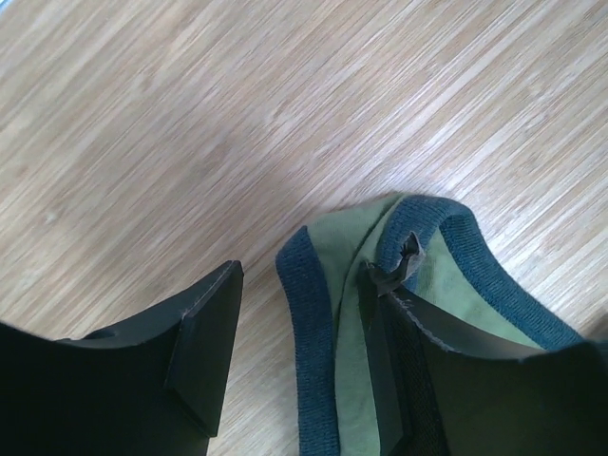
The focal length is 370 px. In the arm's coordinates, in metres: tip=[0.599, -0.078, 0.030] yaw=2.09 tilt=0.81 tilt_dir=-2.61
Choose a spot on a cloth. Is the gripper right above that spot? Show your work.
Cloth: at (459, 277)
Going straight down, the gripper lands at: (298, 272)
Error right in the picture ≈ 0.066 m
Error up in the picture ≈ -0.003 m
Picture right, in the arm's axes = (cos(yaw), sin(yaw)) = (cos(2.09), sin(2.09)) = (-0.496, 0.868)
Picture up, in the arm's axes = (-sin(yaw), cos(yaw)) = (-0.868, -0.496)
Move = error right * picture right + error up * picture up = 0.066 * (-0.496, 0.868) + (-0.003) * (-0.868, -0.496) = (-0.030, 0.059) m
Goal = tip + move = (0.599, -0.078) + (-0.030, 0.059) = (0.569, -0.019) m
Distance to move = sqrt((-0.030)^2 + 0.059^2) = 0.066 m
Lined up (within 0.02 m)? 0.066 >= 0.02, so no
